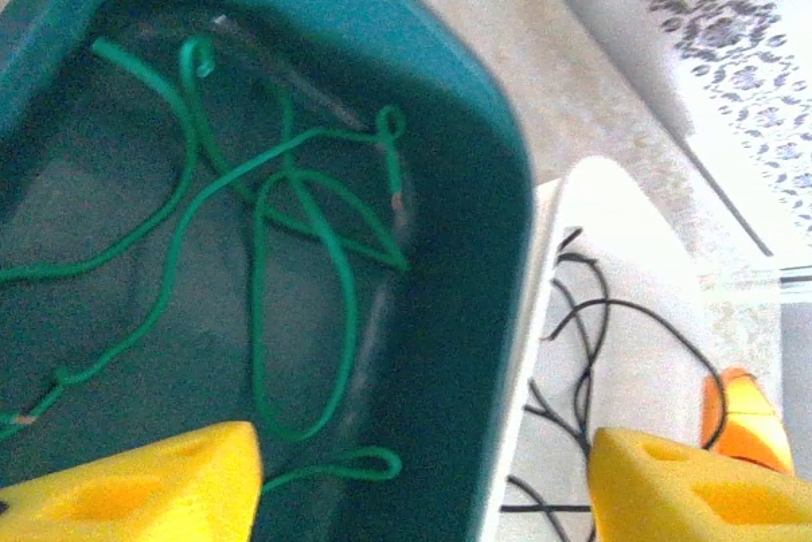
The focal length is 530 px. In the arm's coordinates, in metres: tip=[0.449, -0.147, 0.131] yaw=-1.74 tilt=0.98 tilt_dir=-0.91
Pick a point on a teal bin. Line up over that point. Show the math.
Teal bin: at (444, 93)
Spot straight below the gripper: (181, 412)
Offset right in the picture ≈ 0.070 m
Offset up in the picture ≈ 0.121 m
Picture right, in the arm's axes = (cos(yaw), sin(yaw)) = (cos(-1.74), sin(-1.74)) = (-0.168, -0.986)
Picture up, in the arm's axes = (-sin(yaw), cos(yaw)) = (0.986, -0.168)
Move = offset right · picture right + offset up · picture up = 0.070 · (-0.168, -0.986) + 0.121 · (0.986, -0.168) = (0.108, -0.089) m
Goal = tip + move = (0.449, -0.147) + (0.108, -0.089) = (0.557, -0.236) m
Length of the move = √(0.108² + (-0.089)²) = 0.140 m
Lined up before moving (within 0.02 m)? 0.140 ≥ 0.02, so no
